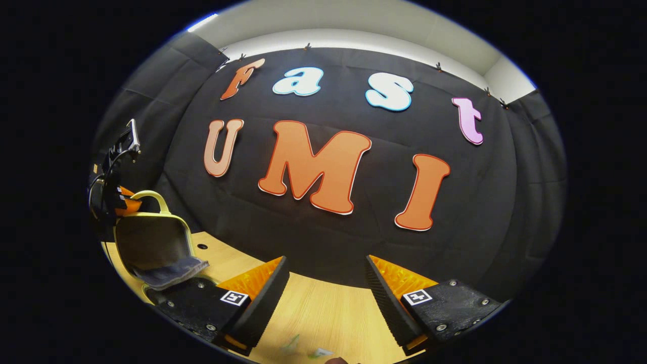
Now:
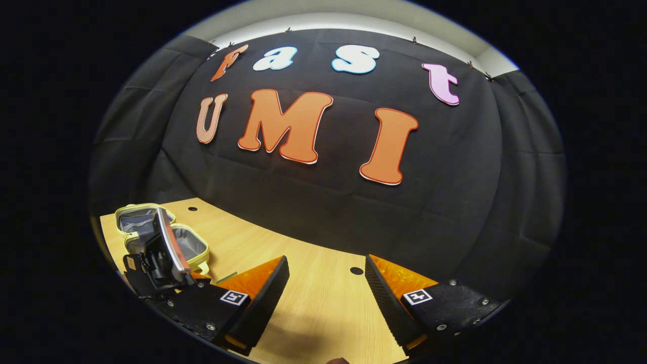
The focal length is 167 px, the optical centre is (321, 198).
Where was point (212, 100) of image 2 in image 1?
[224, 124]
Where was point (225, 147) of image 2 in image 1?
[241, 185]
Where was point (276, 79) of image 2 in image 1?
[302, 107]
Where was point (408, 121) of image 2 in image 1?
[442, 167]
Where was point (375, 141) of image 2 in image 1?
[411, 190]
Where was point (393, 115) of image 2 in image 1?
[429, 161]
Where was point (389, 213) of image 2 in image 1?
[417, 259]
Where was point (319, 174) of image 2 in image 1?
[352, 224]
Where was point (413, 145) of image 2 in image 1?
[444, 190]
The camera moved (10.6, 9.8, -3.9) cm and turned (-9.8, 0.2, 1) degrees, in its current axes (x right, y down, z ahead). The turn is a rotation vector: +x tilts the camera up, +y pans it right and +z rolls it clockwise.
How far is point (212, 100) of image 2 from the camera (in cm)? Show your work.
Match in image 1: (224, 124)
Lens distortion: too large to triangulate
Estimated depth ~ 55.9 cm
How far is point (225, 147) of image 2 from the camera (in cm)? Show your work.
Match in image 1: (241, 185)
Lens distortion: too large to triangulate
Estimated depth ~ 62.0 cm
